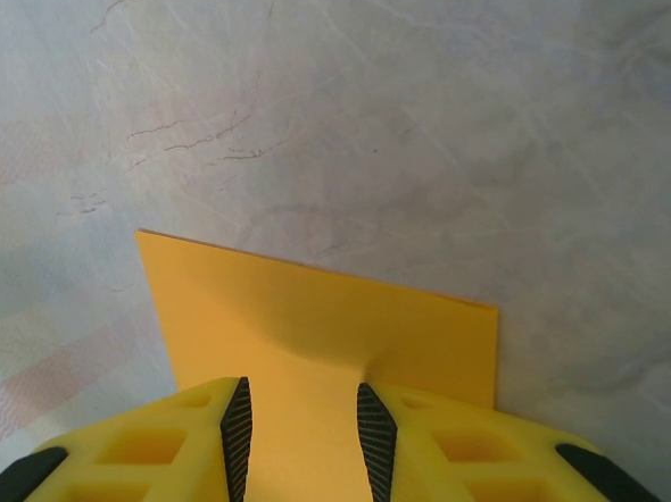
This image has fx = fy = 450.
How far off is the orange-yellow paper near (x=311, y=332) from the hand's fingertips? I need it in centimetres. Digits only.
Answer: 1.4
